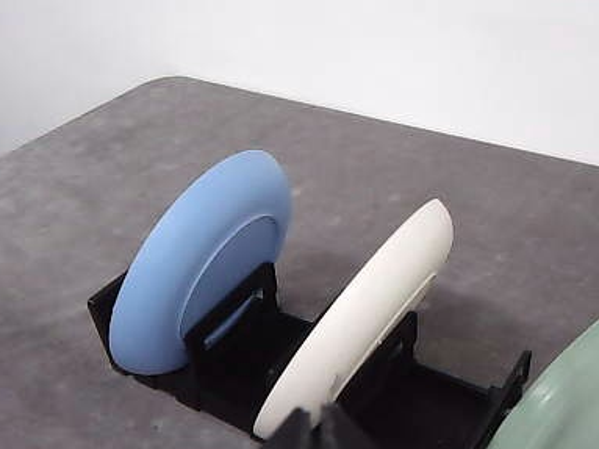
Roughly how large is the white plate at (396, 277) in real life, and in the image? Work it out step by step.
Actual span ≈ 17.5 cm
Edges: (262, 437), (448, 216)
Span in the image = sqrt((448 - 262)^2 + (437 - 216)^2) = 289 px
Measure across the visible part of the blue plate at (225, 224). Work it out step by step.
Actual span ≈ 18.4 cm
Edges: (114, 358), (279, 168)
Span in the image = sqrt((279 - 114)^2 + (358 - 168)^2) = 252 px
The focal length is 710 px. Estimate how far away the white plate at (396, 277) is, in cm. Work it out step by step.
Distance from the camera = focal length * actual span / span in the image = 710 * 17.5 / 289 = 43.0 cm
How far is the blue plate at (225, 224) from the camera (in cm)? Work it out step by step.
Distance from the camera = focal length * actual span / span in the image = 710 * 18.4 / 252 = 51.8 cm
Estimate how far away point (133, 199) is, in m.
0.841
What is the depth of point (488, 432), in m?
0.466
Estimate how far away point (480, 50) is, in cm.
79.8
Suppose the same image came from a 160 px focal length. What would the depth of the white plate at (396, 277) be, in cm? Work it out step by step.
Distance from the camera = focal length * actual span / span in the image = 160 * 17.5 / 289 = 9.7 cm
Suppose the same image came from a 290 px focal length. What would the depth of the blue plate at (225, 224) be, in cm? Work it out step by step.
Distance from the camera = focal length * actual span / span in the image = 290 * 18.4 / 252 = 21.2 cm
